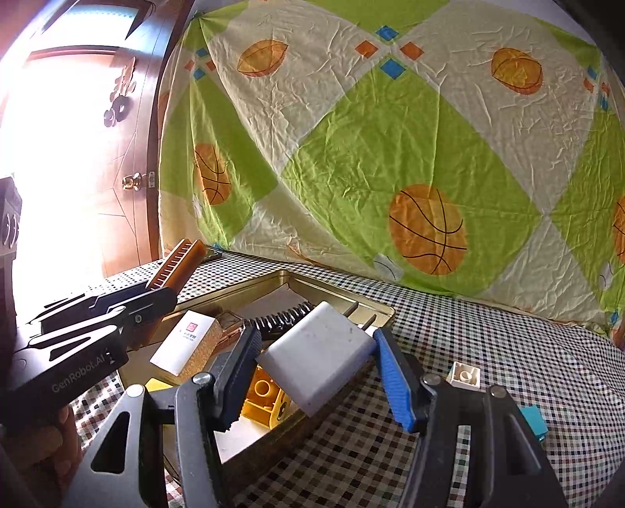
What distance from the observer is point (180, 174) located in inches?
23.19

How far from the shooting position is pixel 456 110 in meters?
0.300

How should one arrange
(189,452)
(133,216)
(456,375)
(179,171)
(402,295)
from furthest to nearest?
(133,216) → (179,171) → (402,295) → (456,375) → (189,452)

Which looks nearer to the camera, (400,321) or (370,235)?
(400,321)

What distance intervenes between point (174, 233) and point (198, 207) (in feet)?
0.462

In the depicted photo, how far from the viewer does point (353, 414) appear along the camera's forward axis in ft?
0.628

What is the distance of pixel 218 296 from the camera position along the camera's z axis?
0.985 ft

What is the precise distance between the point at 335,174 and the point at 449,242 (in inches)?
9.61

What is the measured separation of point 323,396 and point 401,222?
0.374 m

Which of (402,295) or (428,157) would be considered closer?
(428,157)

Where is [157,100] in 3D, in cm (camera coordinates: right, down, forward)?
(-51.2, -54.7, 50.5)

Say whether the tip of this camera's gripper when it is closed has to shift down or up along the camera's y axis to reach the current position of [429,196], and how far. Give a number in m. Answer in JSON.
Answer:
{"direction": "up", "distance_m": 0.163}

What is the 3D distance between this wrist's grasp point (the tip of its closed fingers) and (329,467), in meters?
0.116

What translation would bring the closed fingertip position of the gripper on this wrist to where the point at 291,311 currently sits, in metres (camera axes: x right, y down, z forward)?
(-0.023, 0.002, 0.090)

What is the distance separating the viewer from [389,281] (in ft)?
1.574

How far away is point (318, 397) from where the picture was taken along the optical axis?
9.2cm

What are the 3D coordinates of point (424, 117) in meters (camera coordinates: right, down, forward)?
(0.192, -0.266, 0.328)

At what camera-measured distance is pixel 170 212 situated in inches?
24.56

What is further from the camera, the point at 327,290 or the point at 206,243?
the point at 206,243

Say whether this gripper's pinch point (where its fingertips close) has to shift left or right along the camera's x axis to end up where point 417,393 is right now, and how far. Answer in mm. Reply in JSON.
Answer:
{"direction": "right", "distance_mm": 33}

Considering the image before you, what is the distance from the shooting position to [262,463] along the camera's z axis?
12.1 centimetres

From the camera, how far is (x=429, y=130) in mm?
333

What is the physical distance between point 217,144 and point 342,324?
57.5cm

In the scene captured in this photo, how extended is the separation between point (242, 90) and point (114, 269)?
1.056 m

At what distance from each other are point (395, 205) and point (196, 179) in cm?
50.4

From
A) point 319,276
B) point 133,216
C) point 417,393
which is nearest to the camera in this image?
point 417,393

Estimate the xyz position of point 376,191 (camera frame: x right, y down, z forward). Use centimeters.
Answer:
(11.0, -14.0, 40.8)
